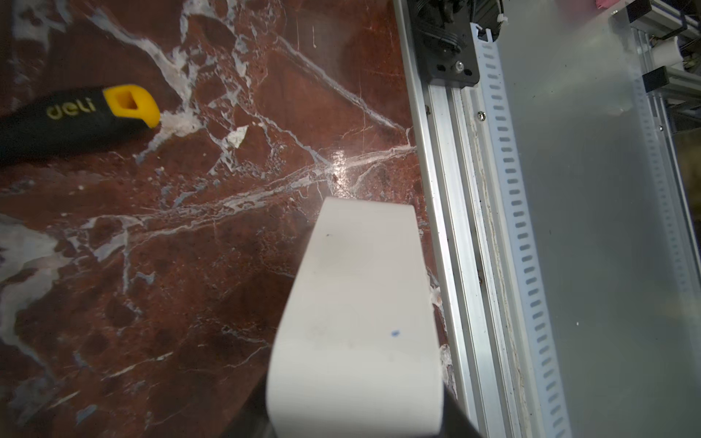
(1) How far does the point at column 513, row 201 lie from the point of view of this shot, in meters?
Solution: Approximately 0.26m.
(2) how far away is the point at column 164, row 34 from the point at column 583, row 312
Measure in meters.
Solution: Approximately 0.46m.
(3) How far apart are the point at column 513, row 201 and the point at column 558, row 85 in real space, point to point, in meters?
Solution: Approximately 0.19m.
(4) Does the point at column 574, row 406 lie farther from the camera than the point at column 164, row 34?
Solution: Yes.
(5) Is the point at column 344, row 169 more than 0.44m from where the picture was taken?
Solution: No.
(6) What's the spatial distance between the point at column 554, row 343 and the point at column 574, row 406, in meters?
Solution: Approximately 0.07m.
(7) how much deeper in the frame is the point at column 558, row 85 than the point at column 554, row 343
Measure in meters.
Solution: Approximately 0.06m.
(8) How far does the point at column 583, row 312 lie from the point of view of this shot, in meters?
Solution: Approximately 0.28m.
